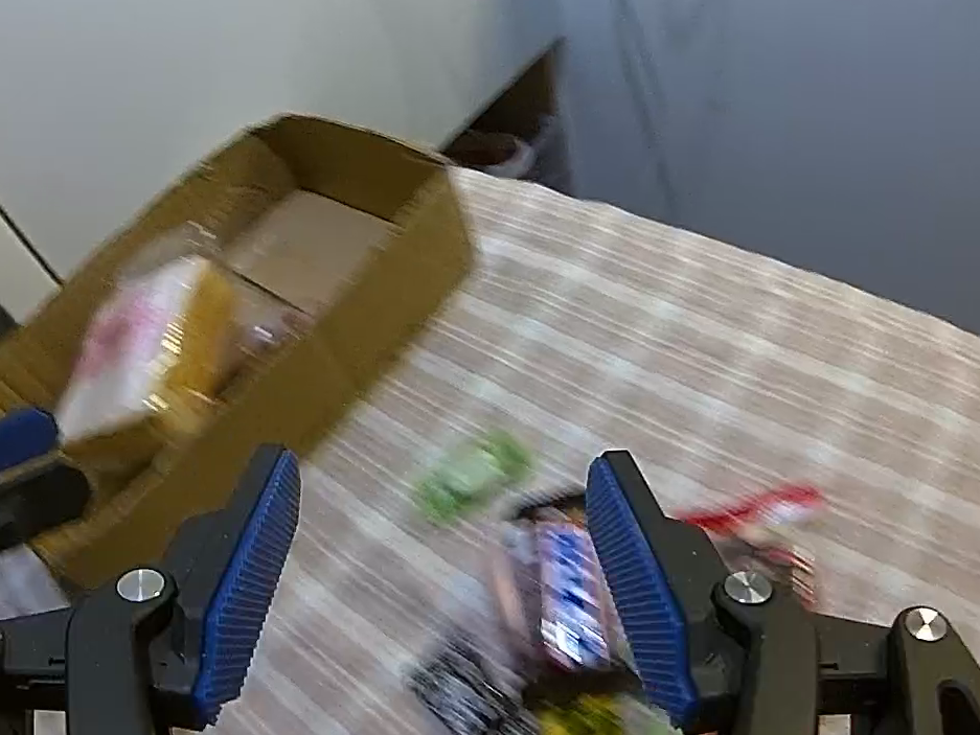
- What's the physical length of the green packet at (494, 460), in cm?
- 4.9 centimetres.
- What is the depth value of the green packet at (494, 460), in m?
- 0.258 metres.
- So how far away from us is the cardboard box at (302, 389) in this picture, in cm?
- 26.8 centimetres.
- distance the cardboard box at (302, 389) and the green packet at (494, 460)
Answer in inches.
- 3.4 inches.
